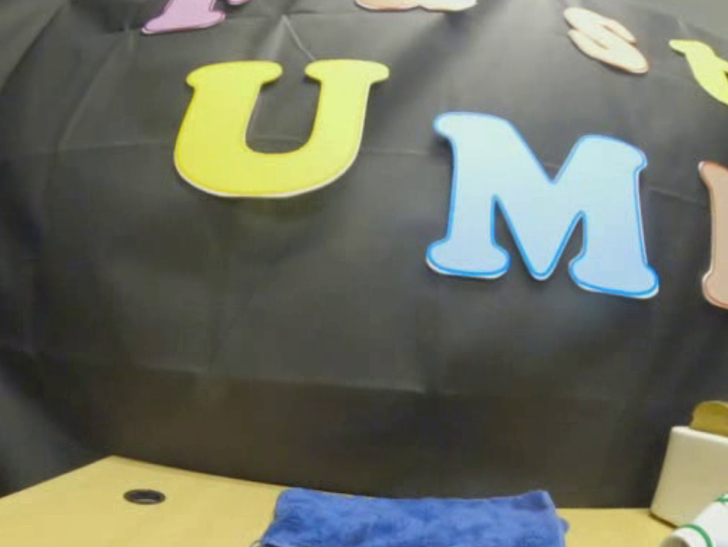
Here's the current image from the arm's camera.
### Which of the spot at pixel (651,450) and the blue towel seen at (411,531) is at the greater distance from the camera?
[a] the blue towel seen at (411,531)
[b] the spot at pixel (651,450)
[b] the spot at pixel (651,450)

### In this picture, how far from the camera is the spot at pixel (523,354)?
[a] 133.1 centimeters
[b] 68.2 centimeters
[b] 68.2 centimeters

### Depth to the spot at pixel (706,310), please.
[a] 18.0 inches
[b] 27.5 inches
[b] 27.5 inches

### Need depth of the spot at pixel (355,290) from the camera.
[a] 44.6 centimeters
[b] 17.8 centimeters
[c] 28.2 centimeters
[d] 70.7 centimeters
[d] 70.7 centimeters

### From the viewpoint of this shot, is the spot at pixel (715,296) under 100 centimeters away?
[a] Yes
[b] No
[a] Yes

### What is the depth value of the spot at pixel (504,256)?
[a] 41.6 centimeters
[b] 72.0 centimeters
[b] 72.0 centimeters

